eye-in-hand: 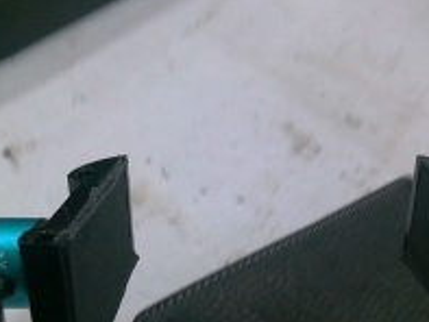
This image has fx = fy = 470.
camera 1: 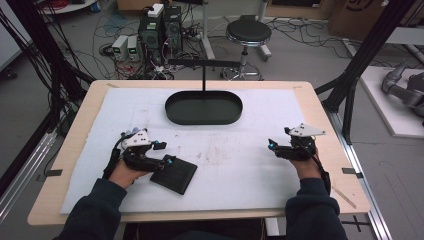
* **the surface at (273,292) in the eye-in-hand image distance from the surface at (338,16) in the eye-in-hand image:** 197 millimetres.
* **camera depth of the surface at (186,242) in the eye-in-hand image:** 163 millimetres.
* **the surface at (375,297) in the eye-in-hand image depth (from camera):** 151 millimetres.
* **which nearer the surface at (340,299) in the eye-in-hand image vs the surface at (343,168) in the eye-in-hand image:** The surface at (340,299) in the eye-in-hand image.
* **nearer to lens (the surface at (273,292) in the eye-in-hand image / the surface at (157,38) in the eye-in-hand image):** The surface at (273,292) in the eye-in-hand image.
